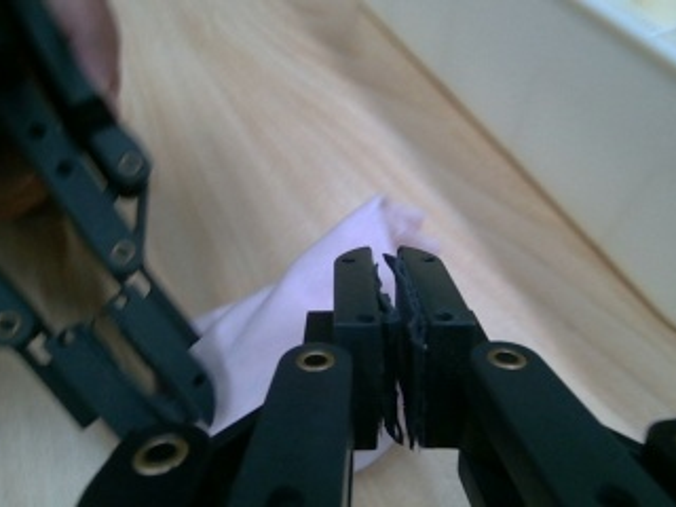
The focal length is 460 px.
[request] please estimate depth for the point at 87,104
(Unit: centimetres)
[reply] 11.2 centimetres
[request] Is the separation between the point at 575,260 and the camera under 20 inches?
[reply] yep
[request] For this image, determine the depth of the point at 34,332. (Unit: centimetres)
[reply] 10.5 centimetres
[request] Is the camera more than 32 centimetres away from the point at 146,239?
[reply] nope
